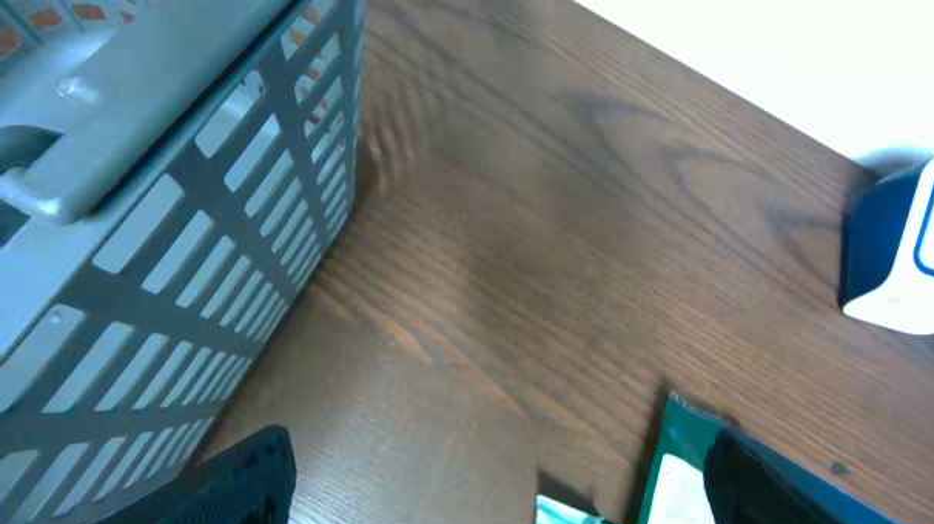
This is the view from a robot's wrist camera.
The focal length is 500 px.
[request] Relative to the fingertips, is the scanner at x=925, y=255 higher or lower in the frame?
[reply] Higher.
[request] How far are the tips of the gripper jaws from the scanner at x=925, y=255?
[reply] About 16.4 inches.
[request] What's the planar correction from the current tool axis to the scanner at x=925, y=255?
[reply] Right: 12.4 inches; down: 2.9 inches.
